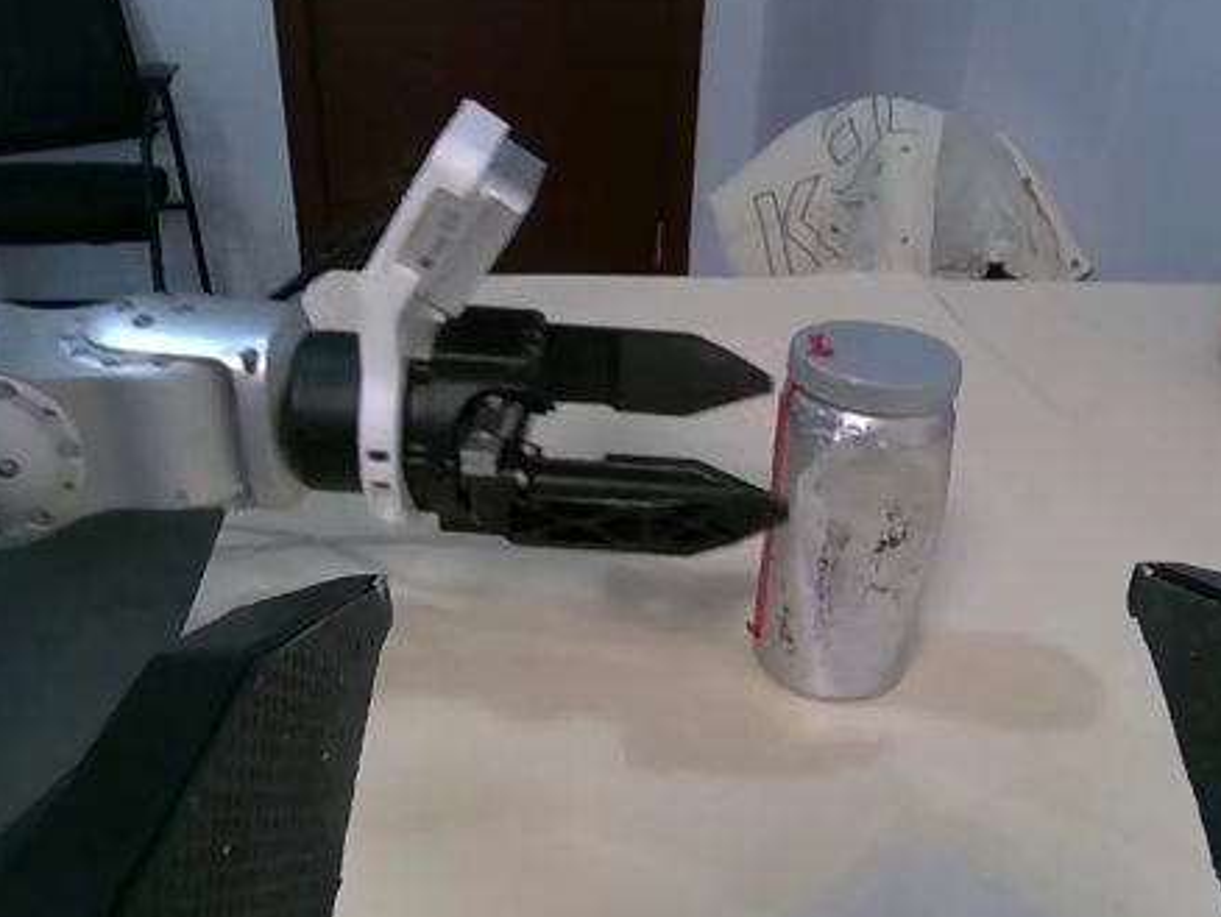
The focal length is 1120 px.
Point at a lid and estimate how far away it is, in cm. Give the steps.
Position in the image: (851, 363)
Opposite edges: (788, 357), (960, 379)
Apparent size = √((960 - 788)² + (379 - 357)²) = 173 px
True size ≈ 5.0 cm
Depth = focal length × true size / apparent size = 1120 × 5.0 / 173 = 32.4 cm
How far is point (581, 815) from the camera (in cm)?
31.2
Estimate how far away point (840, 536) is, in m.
0.341
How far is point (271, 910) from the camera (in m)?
0.074
